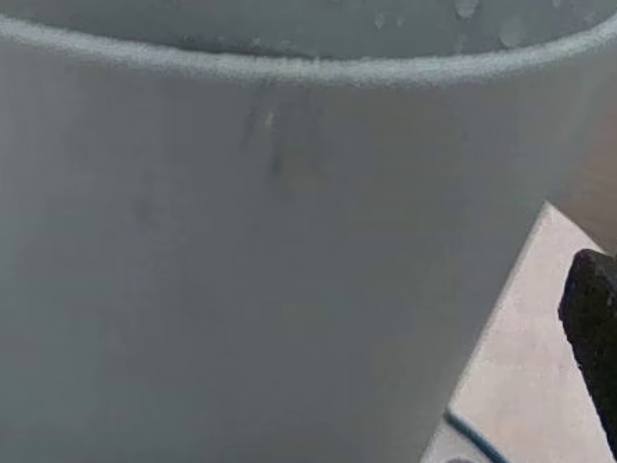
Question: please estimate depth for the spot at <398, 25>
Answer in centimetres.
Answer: 14.0 cm, roughly.

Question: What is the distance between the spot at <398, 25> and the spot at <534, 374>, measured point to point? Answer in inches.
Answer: It comes to 7.1 in.

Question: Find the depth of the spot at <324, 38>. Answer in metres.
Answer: I'd estimate 0.145 m.

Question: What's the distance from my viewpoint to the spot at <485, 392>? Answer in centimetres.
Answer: Its depth is about 28.4 cm.

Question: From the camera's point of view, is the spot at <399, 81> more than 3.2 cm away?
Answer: yes

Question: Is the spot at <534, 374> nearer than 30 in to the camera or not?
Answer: yes

